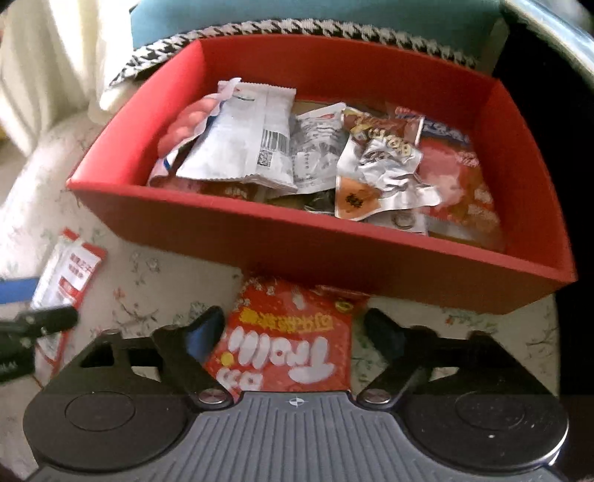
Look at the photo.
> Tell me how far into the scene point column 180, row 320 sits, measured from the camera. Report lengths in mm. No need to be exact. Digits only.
156
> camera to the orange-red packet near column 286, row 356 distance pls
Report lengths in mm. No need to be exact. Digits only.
130
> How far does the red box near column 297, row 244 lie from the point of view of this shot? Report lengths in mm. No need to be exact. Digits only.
113
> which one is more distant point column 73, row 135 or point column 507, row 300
point column 73, row 135
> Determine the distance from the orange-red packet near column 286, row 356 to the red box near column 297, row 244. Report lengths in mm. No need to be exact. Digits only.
57
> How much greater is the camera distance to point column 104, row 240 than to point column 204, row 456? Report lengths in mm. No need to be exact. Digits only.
143
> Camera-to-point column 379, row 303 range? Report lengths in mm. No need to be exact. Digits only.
158
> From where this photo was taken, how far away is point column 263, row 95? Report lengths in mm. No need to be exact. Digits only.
199
